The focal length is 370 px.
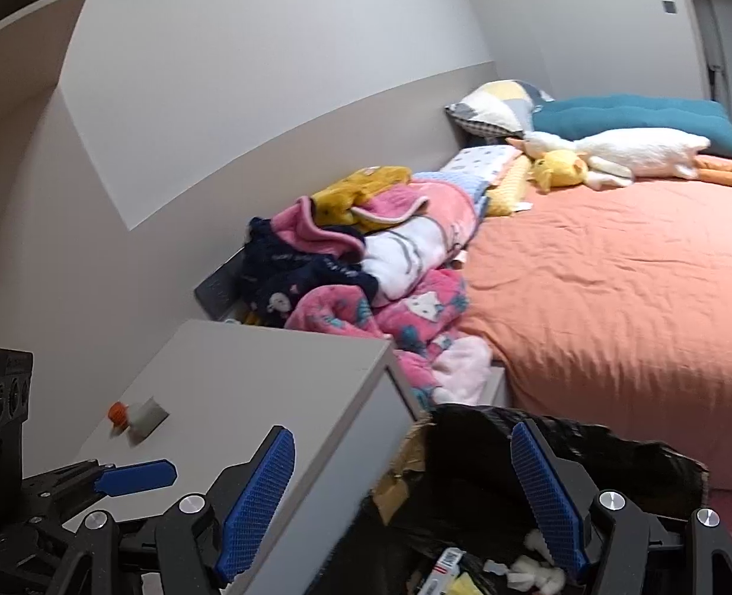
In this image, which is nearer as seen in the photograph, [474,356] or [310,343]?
[310,343]

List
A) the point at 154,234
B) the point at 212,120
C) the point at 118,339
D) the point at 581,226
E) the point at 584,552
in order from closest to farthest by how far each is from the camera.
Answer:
the point at 584,552, the point at 118,339, the point at 154,234, the point at 212,120, the point at 581,226

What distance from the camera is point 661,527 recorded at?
0.169ft

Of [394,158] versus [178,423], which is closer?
[178,423]

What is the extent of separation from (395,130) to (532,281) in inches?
30.31

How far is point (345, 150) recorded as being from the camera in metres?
1.02

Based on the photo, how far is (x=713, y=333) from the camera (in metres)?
0.45

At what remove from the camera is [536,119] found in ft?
4.74

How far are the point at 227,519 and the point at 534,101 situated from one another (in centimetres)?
201.4

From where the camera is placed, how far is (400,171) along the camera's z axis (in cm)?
92.3

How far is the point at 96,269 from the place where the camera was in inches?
20.55

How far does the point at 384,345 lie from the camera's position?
1.202 feet

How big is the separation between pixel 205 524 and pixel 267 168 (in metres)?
0.86

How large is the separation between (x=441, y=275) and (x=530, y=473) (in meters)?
0.71

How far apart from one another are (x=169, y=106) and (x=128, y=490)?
727 mm

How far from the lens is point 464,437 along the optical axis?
1.225 feet

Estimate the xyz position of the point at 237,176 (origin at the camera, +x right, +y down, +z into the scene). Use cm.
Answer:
(-29.2, -27.5, 75.4)

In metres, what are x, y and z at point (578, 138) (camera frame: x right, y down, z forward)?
(0.882, -0.715, 1.260)

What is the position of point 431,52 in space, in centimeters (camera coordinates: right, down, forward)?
(27.0, -118.2, 142.9)

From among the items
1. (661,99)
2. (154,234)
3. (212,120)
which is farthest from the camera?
(661,99)

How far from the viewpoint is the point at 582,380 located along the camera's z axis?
1.931ft

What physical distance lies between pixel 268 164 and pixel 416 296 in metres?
0.47

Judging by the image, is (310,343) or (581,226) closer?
(310,343)
